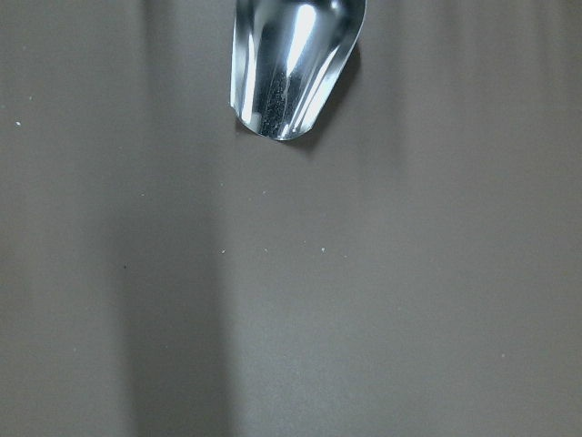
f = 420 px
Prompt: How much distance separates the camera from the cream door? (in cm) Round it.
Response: There isn't a cream door in this view.

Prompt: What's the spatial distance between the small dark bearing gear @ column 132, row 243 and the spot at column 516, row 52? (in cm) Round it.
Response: I'd need a view that shows the small dark bearing gear, and this one doesn't.

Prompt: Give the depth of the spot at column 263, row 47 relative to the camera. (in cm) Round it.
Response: Looks like 32 cm.

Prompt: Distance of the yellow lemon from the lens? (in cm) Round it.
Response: I can't find the yellow lemon in this picture.

